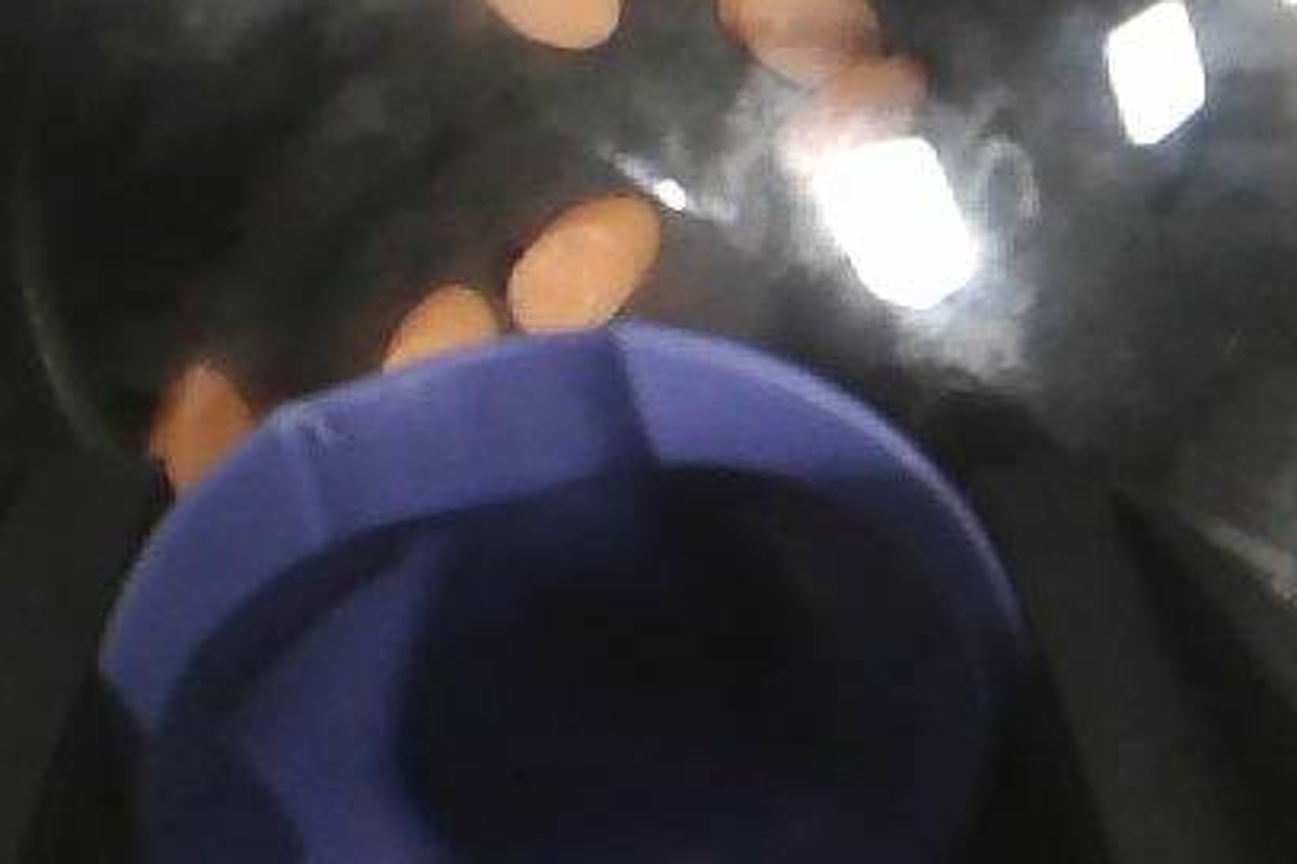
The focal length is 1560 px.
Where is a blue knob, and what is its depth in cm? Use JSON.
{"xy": [562, 690], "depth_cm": 9.5}
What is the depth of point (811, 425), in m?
0.088
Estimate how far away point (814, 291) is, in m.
0.234
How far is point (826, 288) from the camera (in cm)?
23.3
